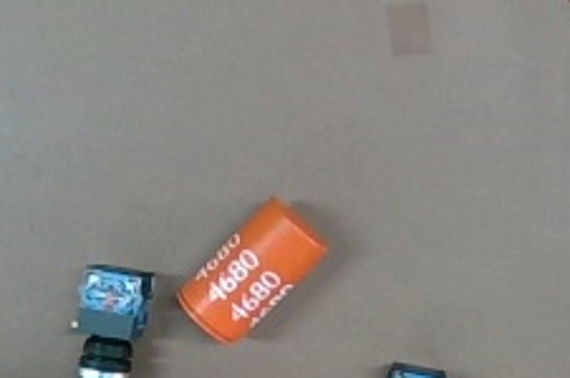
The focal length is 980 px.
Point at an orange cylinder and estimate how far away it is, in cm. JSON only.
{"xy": [273, 250], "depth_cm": 54.6}
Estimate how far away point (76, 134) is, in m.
0.58
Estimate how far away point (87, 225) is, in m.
0.58
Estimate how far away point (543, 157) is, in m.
0.58
